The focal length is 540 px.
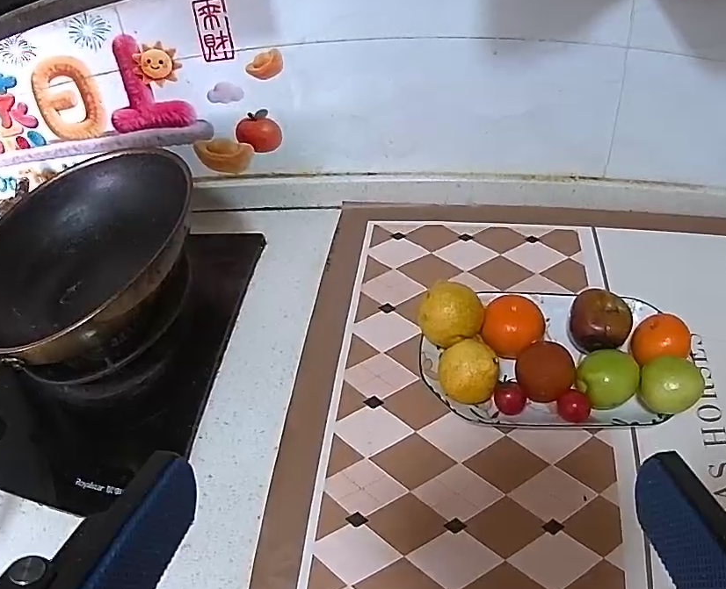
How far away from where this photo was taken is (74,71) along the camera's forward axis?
2.018ft

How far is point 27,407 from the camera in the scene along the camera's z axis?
544 mm

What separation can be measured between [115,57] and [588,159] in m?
0.624

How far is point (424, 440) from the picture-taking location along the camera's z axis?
1.570 ft

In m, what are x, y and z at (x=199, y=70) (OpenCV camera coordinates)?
(-0.208, -0.276, 0.606)

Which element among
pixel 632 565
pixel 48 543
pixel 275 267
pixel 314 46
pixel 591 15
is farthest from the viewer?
pixel 275 267

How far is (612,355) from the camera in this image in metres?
0.447

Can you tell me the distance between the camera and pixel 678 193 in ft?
2.045

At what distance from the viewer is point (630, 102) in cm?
55.3

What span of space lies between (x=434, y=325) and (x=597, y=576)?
0.267 m

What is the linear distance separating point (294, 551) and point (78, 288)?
406 mm

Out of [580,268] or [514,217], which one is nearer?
[580,268]

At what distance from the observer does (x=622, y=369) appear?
0.435 metres

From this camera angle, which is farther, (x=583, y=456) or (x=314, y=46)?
(x=314, y=46)

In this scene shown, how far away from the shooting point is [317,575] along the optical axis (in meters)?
0.401

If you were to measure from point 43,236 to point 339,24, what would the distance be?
1.464ft

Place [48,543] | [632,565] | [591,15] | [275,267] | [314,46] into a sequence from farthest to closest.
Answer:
1. [275,267]
2. [314,46]
3. [591,15]
4. [48,543]
5. [632,565]

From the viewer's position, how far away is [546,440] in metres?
0.460

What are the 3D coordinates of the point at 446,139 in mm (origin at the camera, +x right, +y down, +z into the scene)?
(102, -193, 640)

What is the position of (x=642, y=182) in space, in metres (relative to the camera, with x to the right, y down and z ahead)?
(0.366, -0.151, 0.633)

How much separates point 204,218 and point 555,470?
567 mm

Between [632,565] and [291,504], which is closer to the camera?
[632,565]

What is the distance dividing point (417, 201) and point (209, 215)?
29.8cm
